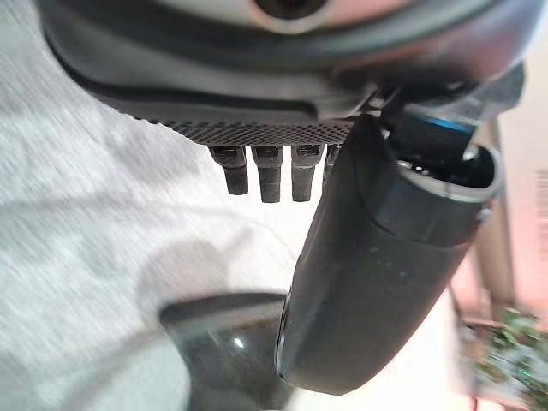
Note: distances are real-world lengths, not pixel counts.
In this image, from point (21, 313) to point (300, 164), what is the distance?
47.6 centimetres

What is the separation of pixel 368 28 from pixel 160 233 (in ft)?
1.816

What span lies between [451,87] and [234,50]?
44mm

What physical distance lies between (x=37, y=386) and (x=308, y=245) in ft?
1.780

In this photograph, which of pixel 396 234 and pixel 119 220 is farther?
pixel 119 220

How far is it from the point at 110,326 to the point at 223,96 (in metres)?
0.538

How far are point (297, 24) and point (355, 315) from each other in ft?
0.218

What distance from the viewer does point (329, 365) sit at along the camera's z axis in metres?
0.082

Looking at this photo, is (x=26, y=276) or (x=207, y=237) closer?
(x=26, y=276)

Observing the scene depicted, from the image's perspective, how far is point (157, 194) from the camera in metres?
0.528

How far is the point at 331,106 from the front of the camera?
6.5cm

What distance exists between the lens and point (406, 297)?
0.062 meters

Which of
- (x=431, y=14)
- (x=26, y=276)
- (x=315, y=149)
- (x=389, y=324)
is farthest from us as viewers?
(x=26, y=276)

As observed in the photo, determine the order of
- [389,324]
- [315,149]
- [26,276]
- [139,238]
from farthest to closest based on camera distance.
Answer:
[139,238] > [26,276] > [315,149] > [389,324]

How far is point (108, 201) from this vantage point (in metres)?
0.461

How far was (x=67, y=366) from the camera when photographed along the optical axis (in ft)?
1.346

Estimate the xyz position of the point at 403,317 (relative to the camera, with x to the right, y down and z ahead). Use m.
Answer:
(0.029, 0.025, 0.065)

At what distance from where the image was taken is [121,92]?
6.1 centimetres

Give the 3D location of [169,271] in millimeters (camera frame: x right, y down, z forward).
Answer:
(-240, 113, 535)

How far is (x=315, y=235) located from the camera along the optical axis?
72mm

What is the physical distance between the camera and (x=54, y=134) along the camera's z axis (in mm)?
412

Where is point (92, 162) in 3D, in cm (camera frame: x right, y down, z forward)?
(-33.3, -9.4, 44.8)

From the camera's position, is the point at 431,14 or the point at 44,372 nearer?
the point at 431,14
